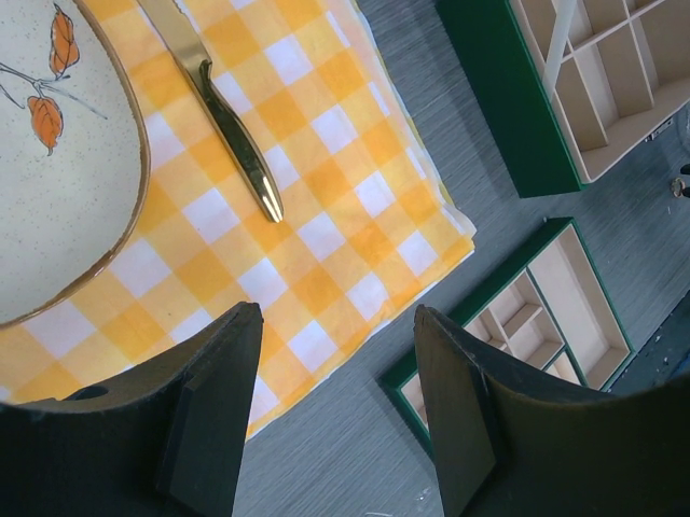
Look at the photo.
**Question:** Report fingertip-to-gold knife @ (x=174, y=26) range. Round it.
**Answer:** 20 cm

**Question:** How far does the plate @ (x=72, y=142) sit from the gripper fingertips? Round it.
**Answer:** 17 cm

